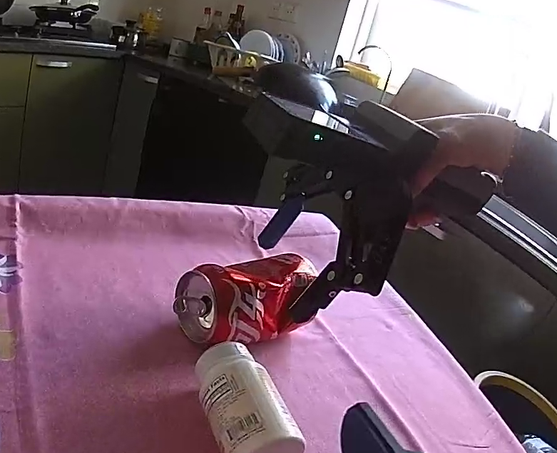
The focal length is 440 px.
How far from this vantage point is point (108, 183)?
1771 mm

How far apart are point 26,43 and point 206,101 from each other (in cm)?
71.3

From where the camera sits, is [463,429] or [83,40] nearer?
[463,429]

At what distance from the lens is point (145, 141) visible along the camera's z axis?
1.55 m

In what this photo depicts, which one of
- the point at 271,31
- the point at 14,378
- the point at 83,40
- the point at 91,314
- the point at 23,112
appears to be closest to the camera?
the point at 14,378

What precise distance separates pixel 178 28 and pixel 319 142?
6.633 feet

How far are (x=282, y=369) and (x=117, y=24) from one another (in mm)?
2068

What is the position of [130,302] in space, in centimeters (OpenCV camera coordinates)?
(-11.8, 6.0, 33.2)

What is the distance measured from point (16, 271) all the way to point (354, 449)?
12.36 inches

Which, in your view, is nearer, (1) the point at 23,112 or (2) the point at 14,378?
(2) the point at 14,378

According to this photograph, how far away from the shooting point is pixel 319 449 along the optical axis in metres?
0.27

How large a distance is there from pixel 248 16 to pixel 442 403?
186.6 centimetres

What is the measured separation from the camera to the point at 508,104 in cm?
124.3

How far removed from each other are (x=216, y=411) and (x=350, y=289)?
0.14m

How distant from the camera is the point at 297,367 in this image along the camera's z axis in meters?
0.34

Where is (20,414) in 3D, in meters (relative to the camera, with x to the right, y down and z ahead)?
(-0.143, 0.106, 0.200)

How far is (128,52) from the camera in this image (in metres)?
1.61

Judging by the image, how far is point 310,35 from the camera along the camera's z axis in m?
1.68

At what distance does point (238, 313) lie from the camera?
0.973ft

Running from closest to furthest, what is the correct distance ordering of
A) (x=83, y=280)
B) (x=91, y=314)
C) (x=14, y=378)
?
(x=14, y=378), (x=91, y=314), (x=83, y=280)

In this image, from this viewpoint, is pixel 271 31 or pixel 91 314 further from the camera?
pixel 271 31

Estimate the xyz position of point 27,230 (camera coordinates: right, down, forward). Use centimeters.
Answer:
(-22.7, -0.2, 35.5)

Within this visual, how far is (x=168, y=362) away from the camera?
0.949ft
